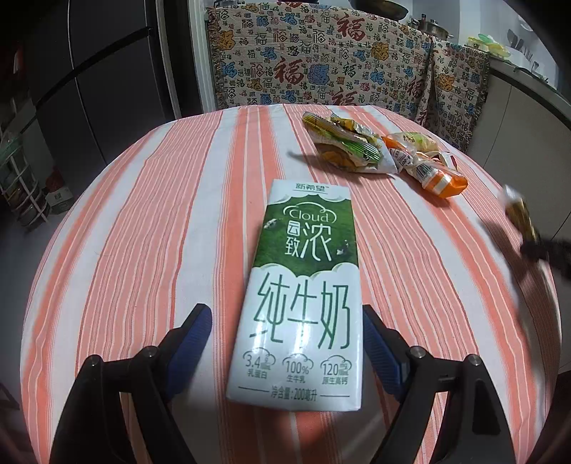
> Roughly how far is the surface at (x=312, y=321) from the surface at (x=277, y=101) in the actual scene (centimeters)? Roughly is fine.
95 cm
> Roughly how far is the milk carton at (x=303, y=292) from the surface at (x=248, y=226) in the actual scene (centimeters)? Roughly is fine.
9 cm
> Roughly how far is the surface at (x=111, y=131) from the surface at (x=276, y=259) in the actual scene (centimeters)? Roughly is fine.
113 cm
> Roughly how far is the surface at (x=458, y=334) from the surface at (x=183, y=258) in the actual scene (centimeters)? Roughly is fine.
20 cm
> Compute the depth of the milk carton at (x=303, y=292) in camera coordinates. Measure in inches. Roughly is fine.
3 in
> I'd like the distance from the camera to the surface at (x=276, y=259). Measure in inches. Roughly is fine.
4 in
